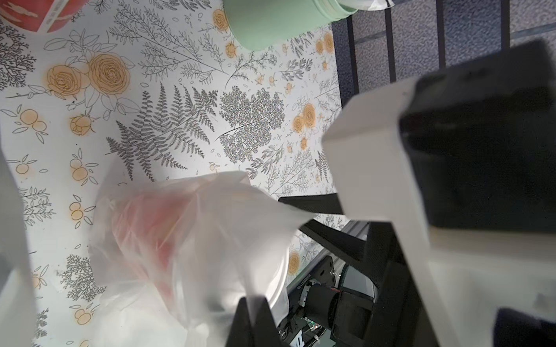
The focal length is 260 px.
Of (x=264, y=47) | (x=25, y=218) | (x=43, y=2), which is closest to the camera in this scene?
(x=43, y=2)

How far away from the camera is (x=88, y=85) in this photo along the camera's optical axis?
23.7cm

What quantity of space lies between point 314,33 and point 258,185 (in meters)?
0.317

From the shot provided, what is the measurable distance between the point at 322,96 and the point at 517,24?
328mm

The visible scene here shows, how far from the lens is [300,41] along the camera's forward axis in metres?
0.497

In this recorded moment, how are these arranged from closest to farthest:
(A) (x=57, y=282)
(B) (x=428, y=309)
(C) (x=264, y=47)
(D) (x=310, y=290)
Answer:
(B) (x=428, y=309)
(A) (x=57, y=282)
(C) (x=264, y=47)
(D) (x=310, y=290)

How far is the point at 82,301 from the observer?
245 mm

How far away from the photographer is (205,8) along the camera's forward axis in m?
0.335

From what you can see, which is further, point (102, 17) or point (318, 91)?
point (318, 91)

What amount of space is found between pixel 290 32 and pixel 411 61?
1.196 feet

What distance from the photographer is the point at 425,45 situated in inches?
22.09

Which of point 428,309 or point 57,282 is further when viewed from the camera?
point 57,282

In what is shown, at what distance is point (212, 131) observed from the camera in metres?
0.353

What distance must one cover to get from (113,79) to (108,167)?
0.085 metres

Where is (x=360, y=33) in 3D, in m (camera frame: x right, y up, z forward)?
(0.188, 0.307, 0.626)

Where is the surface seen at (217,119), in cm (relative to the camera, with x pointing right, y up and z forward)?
(-8.6, 7.1, 35.9)

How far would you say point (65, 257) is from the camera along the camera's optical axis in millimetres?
231

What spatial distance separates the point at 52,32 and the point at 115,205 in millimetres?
159

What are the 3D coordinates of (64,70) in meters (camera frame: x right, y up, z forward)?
(-0.198, 0.090, 0.221)

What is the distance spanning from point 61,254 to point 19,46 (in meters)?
0.176

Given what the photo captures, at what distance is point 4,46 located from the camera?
0.188 meters

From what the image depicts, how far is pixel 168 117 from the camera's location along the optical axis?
0.302 meters

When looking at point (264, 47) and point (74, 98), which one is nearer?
point (74, 98)
